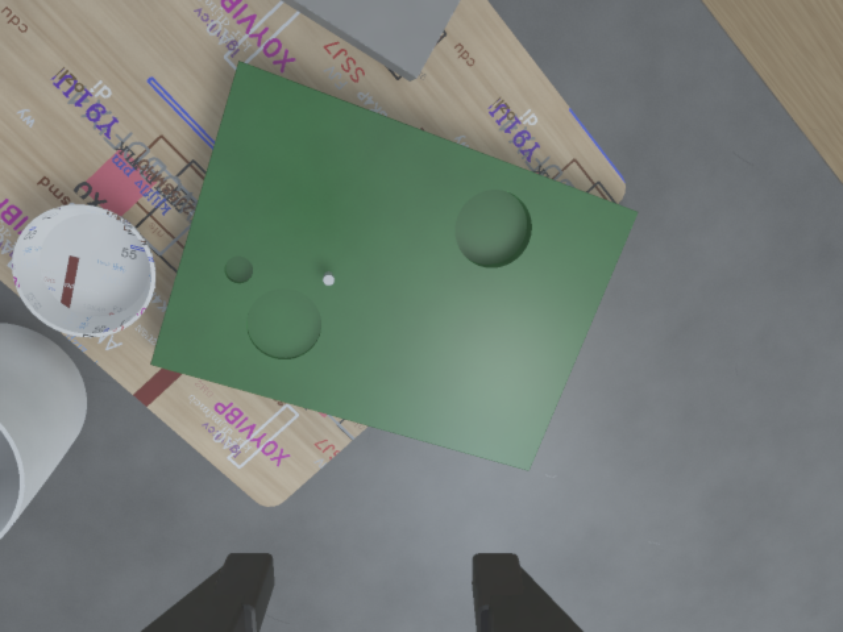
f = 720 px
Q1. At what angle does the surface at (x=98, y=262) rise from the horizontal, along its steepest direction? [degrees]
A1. 0°

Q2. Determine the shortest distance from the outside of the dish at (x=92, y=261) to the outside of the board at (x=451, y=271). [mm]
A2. 8 millimetres

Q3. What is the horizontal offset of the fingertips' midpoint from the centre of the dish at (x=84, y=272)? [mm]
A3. 124 millimetres

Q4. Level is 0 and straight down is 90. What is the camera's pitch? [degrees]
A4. 73°

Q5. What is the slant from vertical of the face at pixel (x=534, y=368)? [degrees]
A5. 90°

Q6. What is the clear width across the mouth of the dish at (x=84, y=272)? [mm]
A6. 62 millimetres

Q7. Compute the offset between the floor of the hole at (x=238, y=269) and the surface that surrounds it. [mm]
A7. 4 millimetres

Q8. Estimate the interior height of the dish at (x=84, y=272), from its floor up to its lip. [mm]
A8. 17 millimetres

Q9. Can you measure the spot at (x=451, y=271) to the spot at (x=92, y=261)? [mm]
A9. 183 millimetres

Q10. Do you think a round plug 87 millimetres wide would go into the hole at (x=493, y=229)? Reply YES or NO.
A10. NO

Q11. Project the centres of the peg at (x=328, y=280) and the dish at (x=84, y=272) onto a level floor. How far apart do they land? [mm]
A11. 118 millimetres

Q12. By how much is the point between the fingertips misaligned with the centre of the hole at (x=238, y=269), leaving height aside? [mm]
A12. 51 millimetres

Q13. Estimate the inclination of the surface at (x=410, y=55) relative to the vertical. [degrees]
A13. 90°

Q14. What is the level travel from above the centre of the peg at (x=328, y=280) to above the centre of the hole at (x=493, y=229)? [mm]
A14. 88 millimetres

